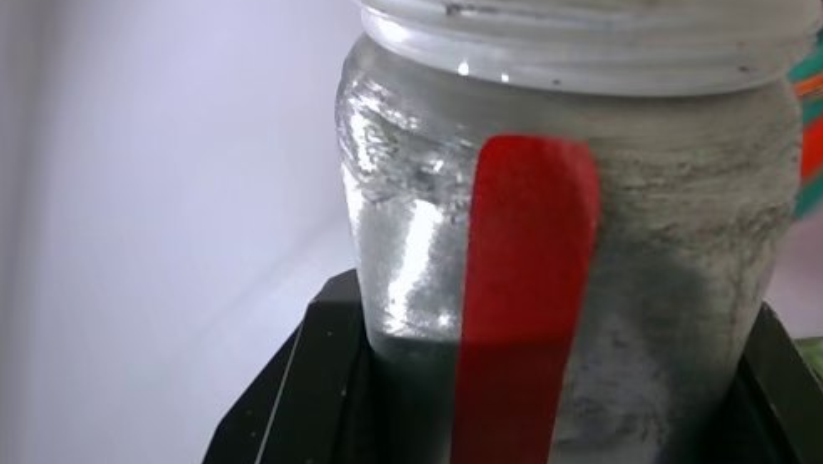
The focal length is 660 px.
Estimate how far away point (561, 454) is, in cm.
6.6
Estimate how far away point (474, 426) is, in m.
0.065
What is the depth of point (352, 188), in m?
0.066
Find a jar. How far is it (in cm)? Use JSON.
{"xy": [649, 248], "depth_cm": 5.7}
